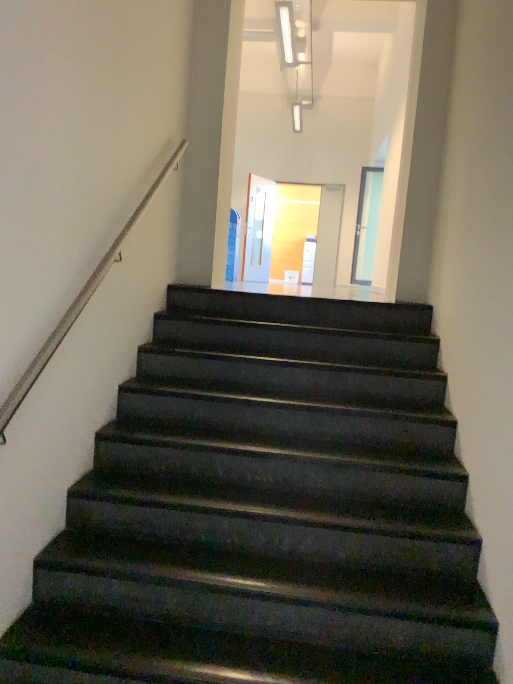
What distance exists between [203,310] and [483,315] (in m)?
1.71

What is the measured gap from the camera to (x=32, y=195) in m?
1.81

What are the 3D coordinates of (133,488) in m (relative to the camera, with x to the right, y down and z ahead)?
(-0.52, 0.66, 2.42)

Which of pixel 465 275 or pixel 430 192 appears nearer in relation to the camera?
pixel 465 275

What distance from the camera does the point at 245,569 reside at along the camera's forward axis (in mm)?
2174

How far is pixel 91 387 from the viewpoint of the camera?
2.48 m

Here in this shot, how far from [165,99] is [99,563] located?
8.12 feet

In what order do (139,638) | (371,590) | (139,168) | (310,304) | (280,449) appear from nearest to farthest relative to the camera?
(139,638), (371,590), (280,449), (139,168), (310,304)

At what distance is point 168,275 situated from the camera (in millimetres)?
3627

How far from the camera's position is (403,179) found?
384cm

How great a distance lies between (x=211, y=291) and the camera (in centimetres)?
366

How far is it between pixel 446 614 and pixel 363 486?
0.62 m

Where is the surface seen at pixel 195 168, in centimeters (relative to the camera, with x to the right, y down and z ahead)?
(-41, -112, 383)

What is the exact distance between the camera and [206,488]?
2.48 metres

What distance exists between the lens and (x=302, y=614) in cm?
200

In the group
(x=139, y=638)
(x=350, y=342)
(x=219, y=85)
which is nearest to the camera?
(x=139, y=638)

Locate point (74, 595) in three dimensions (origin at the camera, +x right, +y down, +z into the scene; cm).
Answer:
(-66, 96, 208)

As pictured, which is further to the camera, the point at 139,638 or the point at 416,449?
the point at 416,449

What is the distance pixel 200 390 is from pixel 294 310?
857mm

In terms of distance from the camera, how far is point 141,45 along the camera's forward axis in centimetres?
273

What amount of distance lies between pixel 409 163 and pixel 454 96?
25.8 inches

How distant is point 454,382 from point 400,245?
146 centimetres

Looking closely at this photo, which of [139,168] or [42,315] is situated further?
[139,168]
